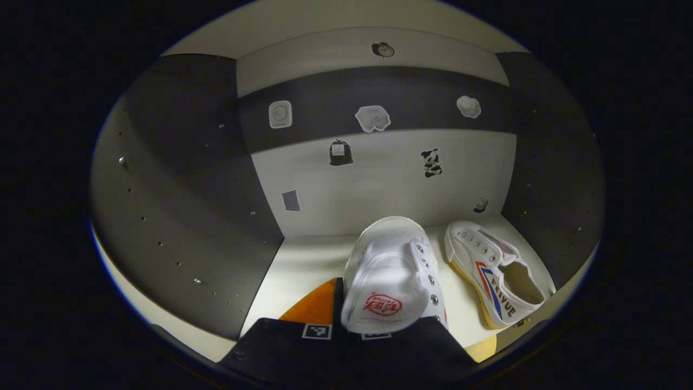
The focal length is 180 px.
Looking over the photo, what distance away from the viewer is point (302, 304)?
0.09 m

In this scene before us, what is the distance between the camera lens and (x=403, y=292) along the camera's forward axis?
8.8 cm

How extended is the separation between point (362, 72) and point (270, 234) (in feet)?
1.11

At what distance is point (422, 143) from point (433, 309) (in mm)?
237

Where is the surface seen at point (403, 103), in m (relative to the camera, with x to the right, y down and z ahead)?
(0.079, -0.147, 0.200)

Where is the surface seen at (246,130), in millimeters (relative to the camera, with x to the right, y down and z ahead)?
(-164, -123, 230)

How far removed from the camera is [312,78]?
187 millimetres

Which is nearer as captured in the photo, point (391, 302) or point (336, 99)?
point (391, 302)

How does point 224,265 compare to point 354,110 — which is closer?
point 224,265

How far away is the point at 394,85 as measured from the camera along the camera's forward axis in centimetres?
18.7

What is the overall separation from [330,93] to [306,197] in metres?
0.20

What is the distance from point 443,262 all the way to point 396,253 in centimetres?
17.4

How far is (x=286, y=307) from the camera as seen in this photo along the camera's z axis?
18.9 cm

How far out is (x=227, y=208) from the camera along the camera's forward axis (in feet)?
0.64

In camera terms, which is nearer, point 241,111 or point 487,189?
point 241,111

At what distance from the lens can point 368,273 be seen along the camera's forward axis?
107 millimetres

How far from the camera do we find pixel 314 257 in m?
0.29
